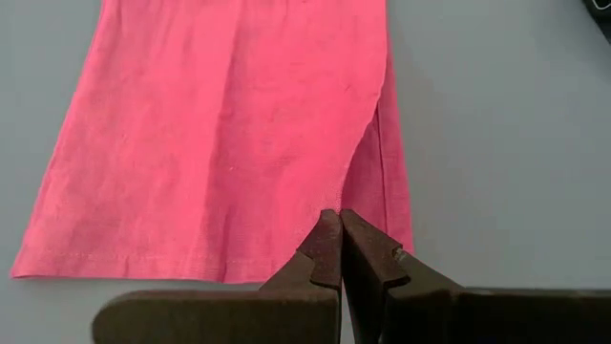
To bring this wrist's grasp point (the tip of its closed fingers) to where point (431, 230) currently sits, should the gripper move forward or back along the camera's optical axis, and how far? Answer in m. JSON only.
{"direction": "forward", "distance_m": 0.065}

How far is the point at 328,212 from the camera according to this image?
10.1cm

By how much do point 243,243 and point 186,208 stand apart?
0.041 m

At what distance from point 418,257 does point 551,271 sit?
0.069 m

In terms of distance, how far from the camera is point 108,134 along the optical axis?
0.206 metres

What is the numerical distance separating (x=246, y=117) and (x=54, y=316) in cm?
15.7

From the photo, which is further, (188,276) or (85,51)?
(85,51)

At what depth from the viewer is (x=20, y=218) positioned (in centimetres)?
19.2

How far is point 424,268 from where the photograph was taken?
6.5cm

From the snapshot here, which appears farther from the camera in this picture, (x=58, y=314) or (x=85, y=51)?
(x=85, y=51)

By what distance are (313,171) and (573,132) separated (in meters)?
0.165

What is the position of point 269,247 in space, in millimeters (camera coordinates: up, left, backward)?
(-41, 22, -174)

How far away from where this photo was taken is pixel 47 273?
175mm

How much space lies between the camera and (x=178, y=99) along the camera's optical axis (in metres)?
0.214

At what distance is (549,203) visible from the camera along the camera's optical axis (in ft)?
0.577

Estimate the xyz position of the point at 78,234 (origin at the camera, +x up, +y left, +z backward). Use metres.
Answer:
(-0.035, 0.137, -0.182)

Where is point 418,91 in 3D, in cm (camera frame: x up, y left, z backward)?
(5.8, -7.5, -21.0)

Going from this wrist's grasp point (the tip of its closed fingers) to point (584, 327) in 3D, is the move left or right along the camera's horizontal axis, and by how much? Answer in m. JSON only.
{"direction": "right", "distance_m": 0.021}

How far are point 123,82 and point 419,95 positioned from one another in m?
0.209

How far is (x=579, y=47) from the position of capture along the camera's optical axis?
8.49 inches

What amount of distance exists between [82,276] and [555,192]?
0.277 m

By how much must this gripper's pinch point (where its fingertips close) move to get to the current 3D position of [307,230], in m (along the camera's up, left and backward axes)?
(-0.012, 0.010, -0.066)

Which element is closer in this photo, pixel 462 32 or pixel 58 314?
pixel 58 314

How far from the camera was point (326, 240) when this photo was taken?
0.259ft

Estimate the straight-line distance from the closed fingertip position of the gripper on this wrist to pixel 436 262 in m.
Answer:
0.088
